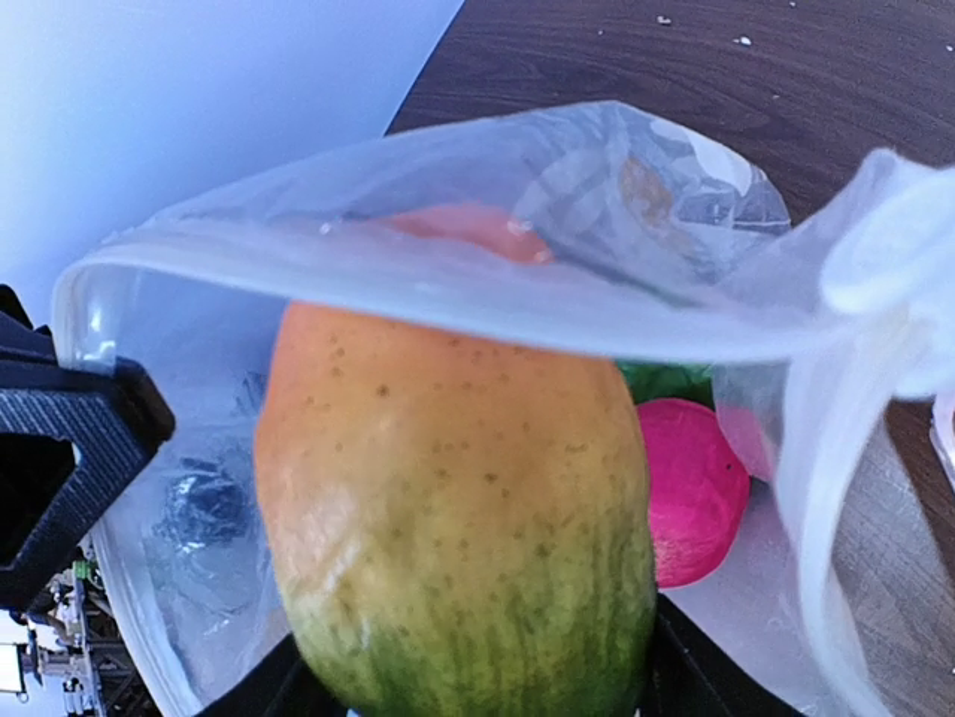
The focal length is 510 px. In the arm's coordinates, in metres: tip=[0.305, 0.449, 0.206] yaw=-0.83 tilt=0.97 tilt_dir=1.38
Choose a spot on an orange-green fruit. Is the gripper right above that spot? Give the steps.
Orange-green fruit: pixel (452, 484)
Where the gripper would land: (689, 562)
Offset right in the picture ≈ 0.021 m, ignoring height (the point only appears left of the landing spot because of the viewpoint)
Offset up in the picture ≈ 0.027 m
Picture right, in the arm's axes = (cos(yaw), sin(yaw)) = (cos(-0.83), sin(-0.83)) = (0.675, -0.738)
Picture up, in the arm's axes = (-sin(yaw), cos(yaw)) = (0.738, 0.675)
Move = offset right × picture right + offset up × picture up = 0.021 × (0.675, -0.738) + 0.027 × (0.738, 0.675) = (0.034, 0.003) m
Target = tip + move = (0.305, 0.449) + (0.034, 0.003) = (0.339, 0.452) m
Distance to move = √(0.034² + 0.003²) = 0.034 m
Lined up (within 0.02 m)? 0.034 ≥ 0.02, so no
